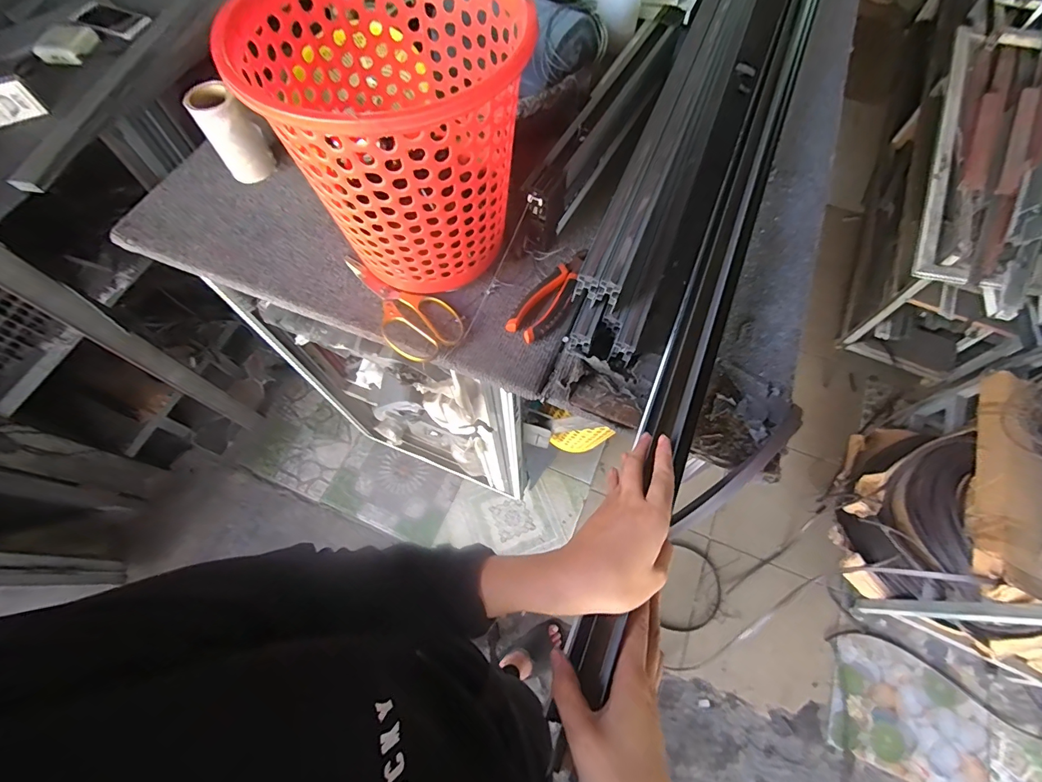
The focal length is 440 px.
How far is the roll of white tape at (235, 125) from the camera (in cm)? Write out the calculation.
Edges: (197, 84), (265, 180)
Real span across the view ~ 15.7 cm
Span in pixels = sqrt((265 - 197)**2 + (180 - 84)**2) = 118 px
Distance from the camera = focal length * real span / span in pixels = 440 * 15.7 / 118 = 58.5 cm
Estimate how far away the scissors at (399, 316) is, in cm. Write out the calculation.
Edges: (346, 265), (463, 319)
Real span across the view ~ 15.4 cm
Span in pixels = sqrt((463 - 346)**2 + (319 - 265)**2) = 129 px
Distance from the camera = focal length * real span / span in pixels = 440 * 15.4 / 129 = 52.5 cm
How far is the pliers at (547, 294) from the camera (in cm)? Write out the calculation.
Edges: (586, 252), (522, 337)
Real span across the view ~ 12.7 cm
Span in pixels = sqrt((586 - 522)**2 + (337 - 252)**2) = 106 px
Distance from the camera = focal length * real span / span in pixels = 440 * 12.7 / 106 = 52.7 cm
